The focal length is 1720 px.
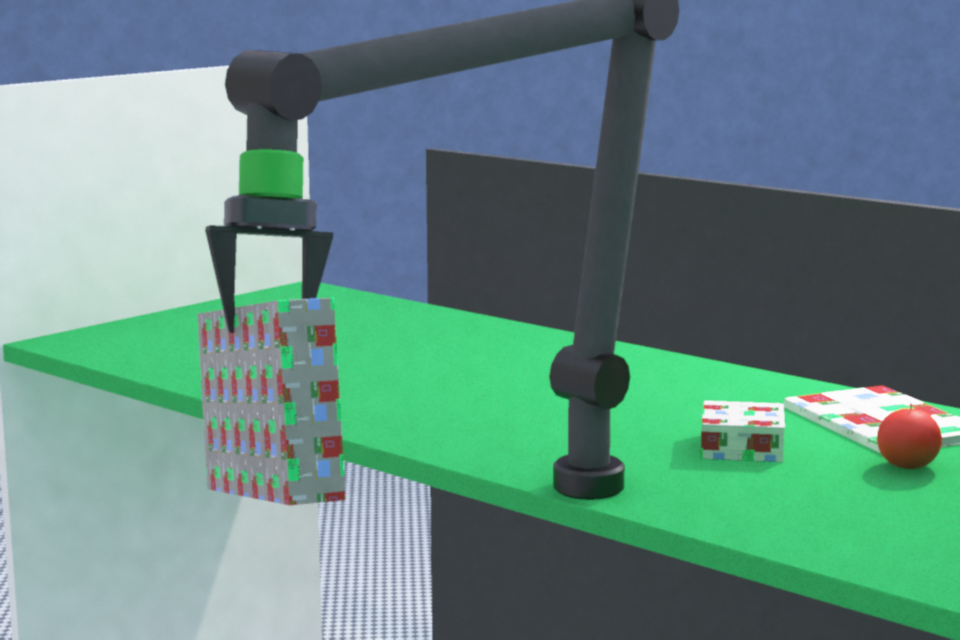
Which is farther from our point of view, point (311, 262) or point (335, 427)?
point (311, 262)

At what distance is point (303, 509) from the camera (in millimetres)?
3433

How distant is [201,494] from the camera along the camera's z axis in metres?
3.227

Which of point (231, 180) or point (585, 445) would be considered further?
point (231, 180)

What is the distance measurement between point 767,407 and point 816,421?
0.427 feet

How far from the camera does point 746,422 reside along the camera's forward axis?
222.4 centimetres

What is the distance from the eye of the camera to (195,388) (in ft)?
8.460

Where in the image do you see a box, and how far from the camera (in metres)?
(742, 431), 2.213 metres

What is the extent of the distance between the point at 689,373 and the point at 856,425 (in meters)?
0.377

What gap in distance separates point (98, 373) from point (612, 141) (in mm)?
1037

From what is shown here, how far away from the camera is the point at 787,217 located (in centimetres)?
300.8

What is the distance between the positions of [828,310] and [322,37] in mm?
2667

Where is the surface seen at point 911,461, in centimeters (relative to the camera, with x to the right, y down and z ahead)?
(54.2, 17.8, 215.7)

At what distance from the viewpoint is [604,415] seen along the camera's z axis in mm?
2074

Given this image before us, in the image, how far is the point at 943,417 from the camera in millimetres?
2360

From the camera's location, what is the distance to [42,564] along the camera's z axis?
9.779 ft

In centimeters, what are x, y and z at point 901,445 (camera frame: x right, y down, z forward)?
(52.8, 15.7, 215.1)

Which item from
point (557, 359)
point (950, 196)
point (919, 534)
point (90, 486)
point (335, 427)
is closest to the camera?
point (335, 427)
